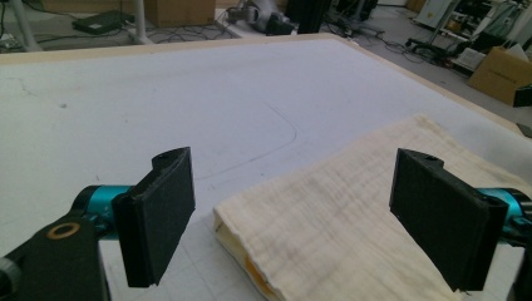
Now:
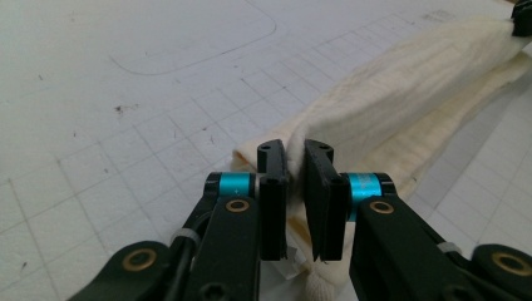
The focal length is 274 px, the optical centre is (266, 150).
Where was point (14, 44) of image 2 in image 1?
[78, 144]
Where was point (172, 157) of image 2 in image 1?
[208, 267]
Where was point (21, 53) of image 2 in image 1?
[83, 153]
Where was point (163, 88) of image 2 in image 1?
[201, 194]
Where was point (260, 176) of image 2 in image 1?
on the gripper
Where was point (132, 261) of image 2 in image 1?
on the gripper
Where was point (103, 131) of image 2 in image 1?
hidden
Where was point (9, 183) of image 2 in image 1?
hidden
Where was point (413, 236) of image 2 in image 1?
on the gripper
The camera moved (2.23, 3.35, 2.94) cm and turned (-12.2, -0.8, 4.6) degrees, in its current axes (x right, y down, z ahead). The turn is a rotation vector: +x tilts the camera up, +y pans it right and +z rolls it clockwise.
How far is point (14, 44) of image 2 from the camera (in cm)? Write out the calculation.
Same point in image 1: (78, 144)
Lens distortion: small
Corrected for the turn = (78, 144) rotated by (12.2, 0.8, -4.6) degrees = (77, 100)
Shift in x = 77 - 14 = 63 px
Pixels from centre = 77 - 266 = -189 px
Depth = (focal length · move right - pixels from centre · move ahead) / shift = (274 · 2.23 - (-189) · 2.94) / 63 = (611.02 - (-555.66)) / 63 = 1166.68 / 63 = 18.5 cm
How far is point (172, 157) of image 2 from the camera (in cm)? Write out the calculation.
Same point in image 1: (208, 267)
Lens distortion: small
Corrected for the turn = (208, 267) rotated by (12.2, 0.8, -4.6) degrees = (222, 206)
Shift in x = 222 - 172 = 50 px
Pixels from centre = 222 - 266 = -44 px
Depth = (focal length · move right - pixels from centre · move ahead) / shift = (274 · 2.23 - (-44) · 2.94) / 50 = (611.02 - (-129.36)) / 50 = 740.38 / 50 = 14.8 cm
